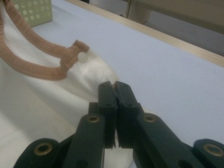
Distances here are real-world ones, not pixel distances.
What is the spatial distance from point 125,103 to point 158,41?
344mm

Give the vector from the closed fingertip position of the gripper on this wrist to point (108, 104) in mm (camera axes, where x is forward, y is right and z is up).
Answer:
(-36, -1, -3)

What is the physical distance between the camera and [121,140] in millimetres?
79

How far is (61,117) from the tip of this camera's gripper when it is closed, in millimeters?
111

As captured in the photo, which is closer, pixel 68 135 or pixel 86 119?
pixel 86 119

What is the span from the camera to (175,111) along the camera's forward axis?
0.232m

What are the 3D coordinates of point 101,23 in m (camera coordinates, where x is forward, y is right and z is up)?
(0.422, -0.031, 0.169)

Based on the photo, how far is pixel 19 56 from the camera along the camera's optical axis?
16.9cm

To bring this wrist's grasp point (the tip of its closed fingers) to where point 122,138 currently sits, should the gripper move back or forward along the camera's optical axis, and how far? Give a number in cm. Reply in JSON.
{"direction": "back", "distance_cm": 3.4}

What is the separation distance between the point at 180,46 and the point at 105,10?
296mm

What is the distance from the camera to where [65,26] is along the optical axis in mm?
384

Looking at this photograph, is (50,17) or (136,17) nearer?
(50,17)

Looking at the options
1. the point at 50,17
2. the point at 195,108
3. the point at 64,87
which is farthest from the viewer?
the point at 50,17

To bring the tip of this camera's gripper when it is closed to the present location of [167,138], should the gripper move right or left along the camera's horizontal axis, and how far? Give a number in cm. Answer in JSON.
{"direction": "right", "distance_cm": 2.1}

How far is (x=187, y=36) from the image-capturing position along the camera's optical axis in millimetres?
2101

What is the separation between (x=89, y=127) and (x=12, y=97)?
0.650ft

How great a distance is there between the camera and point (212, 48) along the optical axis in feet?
6.381

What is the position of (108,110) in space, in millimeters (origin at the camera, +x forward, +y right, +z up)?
(74, -2, -13)

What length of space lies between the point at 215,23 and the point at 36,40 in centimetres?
163.2

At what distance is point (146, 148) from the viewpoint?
0.058 meters

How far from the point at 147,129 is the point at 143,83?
209mm

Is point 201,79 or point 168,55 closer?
point 201,79

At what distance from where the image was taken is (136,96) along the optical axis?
0.800 ft

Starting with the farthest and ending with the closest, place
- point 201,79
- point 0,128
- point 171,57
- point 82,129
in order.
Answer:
point 171,57 → point 201,79 → point 0,128 → point 82,129

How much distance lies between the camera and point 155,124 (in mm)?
66

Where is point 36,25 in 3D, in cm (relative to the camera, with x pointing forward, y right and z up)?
(37.1, -19.1, 14.9)

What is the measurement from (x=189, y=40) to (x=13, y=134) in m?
2.223
